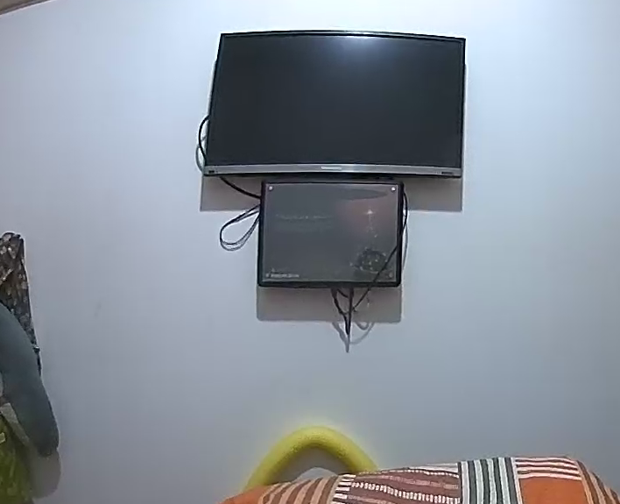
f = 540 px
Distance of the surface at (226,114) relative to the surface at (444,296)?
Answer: about 2.7 ft
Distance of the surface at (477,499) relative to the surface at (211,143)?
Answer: about 3.8 ft
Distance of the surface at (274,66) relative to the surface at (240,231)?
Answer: about 1.6 ft
